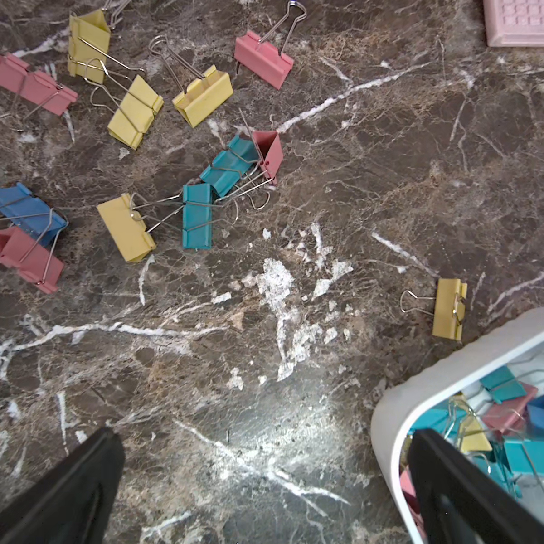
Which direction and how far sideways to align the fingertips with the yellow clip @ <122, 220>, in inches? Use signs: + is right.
-4.7

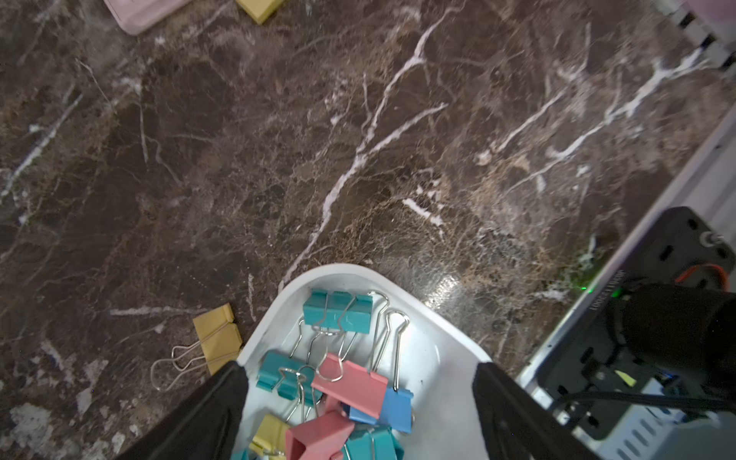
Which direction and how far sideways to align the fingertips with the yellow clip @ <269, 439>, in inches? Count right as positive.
-2.7

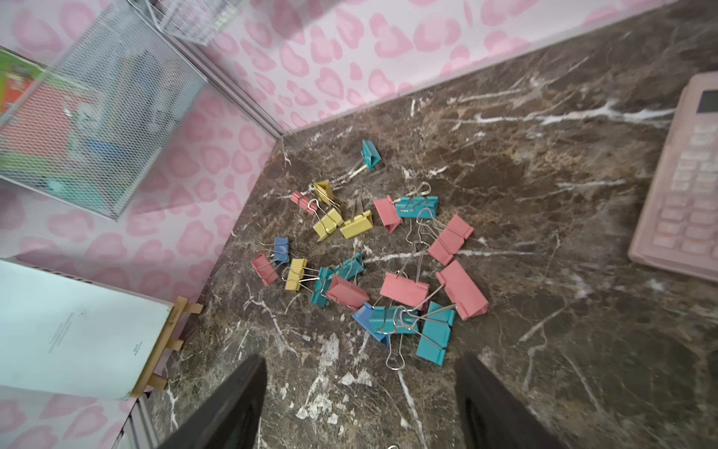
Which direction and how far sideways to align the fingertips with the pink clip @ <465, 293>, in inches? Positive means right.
4.1

